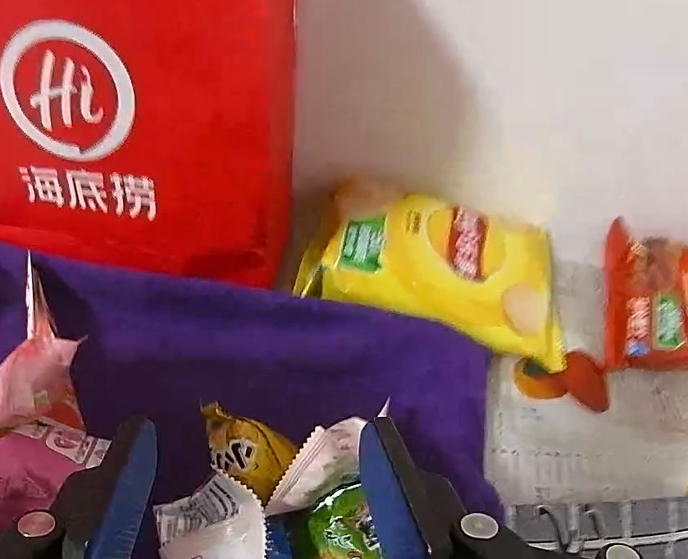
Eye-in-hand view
Prompt: Find which of the point at (x=359, y=182) and the point at (x=18, y=352) lies farther from the camera. Tell me briefly.
Response: The point at (x=359, y=182) lies farther out.

Prompt: depth from camera for the point at (x=262, y=89)
Tell me briefly.
Response: Maybe 21.5 centimetres.

Prompt: From where the camera stands, is the point at (x=404, y=128) or the point at (x=567, y=30) closer? Tell me briefly.
Response: The point at (x=567, y=30) is closer.

Prompt: Could you estimate how far the point at (x=43, y=249) is from the camera? Tell me briefly.
Response: Roughly 30.2 centimetres from the viewpoint.

Prompt: Estimate depth: the point at (x=307, y=12). Tell me briefly.
Response: 29.0 centimetres from the camera.

Prompt: Estimate the real-world distance between the point at (x=262, y=89) and the point at (x=307, y=12). Tell me briefly.
Response: ~11.3 centimetres

